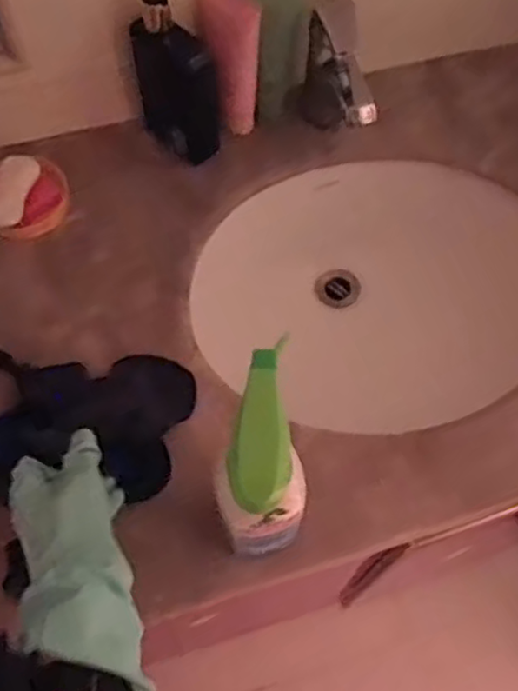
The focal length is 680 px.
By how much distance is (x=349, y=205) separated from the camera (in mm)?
898

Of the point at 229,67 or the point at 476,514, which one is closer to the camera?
the point at 476,514

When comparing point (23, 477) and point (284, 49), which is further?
point (284, 49)

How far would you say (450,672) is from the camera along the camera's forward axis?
1309 millimetres

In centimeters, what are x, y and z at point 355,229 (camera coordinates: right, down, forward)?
(12.9, -15.5, 91.3)

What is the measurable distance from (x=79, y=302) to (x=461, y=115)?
0.51m

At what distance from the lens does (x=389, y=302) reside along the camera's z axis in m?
0.95

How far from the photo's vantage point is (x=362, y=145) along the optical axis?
0.86m

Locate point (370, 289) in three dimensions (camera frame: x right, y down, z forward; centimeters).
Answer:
(15.6, -7.7, 95.2)

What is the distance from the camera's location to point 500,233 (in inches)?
33.70

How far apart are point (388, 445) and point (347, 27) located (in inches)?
17.88

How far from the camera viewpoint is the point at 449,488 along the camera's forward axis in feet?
2.08

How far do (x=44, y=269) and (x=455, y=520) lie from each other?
486 mm

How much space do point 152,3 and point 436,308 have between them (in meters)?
0.52

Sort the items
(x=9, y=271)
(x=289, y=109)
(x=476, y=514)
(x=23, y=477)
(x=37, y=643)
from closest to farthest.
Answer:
1. (x=37, y=643)
2. (x=23, y=477)
3. (x=476, y=514)
4. (x=9, y=271)
5. (x=289, y=109)

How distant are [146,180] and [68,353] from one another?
22.1 centimetres

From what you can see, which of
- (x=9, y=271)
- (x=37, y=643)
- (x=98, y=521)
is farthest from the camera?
(x=9, y=271)

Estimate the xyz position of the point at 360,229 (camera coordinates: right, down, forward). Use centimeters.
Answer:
(13.5, -15.5, 91.3)

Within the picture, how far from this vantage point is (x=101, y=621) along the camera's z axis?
1.384ft

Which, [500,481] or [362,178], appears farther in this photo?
[362,178]

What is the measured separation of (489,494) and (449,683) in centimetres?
86.2

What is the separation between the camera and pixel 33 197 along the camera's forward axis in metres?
0.75

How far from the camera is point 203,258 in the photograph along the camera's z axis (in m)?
0.92
